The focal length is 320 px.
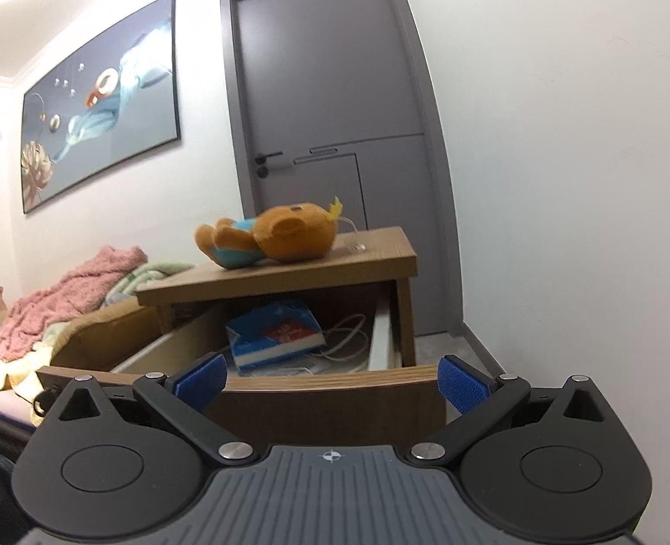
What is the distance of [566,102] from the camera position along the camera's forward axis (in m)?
0.419

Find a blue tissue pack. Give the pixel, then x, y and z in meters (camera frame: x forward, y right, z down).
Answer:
[273,339], at (0.441, -0.085, 0.092)

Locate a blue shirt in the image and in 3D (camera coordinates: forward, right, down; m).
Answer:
[239, 259], at (0.437, -0.131, -0.019)

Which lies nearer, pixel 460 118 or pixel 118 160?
pixel 460 118

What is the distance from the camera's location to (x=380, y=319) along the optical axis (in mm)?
357

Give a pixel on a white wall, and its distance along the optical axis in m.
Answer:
(553, 203), 0.560 m

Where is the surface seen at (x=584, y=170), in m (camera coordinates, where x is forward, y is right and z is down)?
(0.427, 0.436, -0.180)

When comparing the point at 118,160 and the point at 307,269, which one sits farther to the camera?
the point at 118,160

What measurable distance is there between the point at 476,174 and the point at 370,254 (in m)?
0.812

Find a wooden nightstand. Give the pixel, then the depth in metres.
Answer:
(291,275), 0.371 metres

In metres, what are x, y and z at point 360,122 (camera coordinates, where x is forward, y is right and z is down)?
(1.351, 0.117, -0.667)

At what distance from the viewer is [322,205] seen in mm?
1437

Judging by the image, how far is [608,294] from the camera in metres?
0.409

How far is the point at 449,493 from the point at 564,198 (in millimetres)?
662

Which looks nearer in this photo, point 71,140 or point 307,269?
point 307,269

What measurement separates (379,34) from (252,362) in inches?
60.46

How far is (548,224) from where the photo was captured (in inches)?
23.57

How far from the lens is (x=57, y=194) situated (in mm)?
1442

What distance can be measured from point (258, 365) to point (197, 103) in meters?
1.402

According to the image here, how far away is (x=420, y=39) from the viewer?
3.871ft

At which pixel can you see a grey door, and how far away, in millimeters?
[330, 115], 1353 millimeters

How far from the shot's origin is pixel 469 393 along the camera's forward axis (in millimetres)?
103
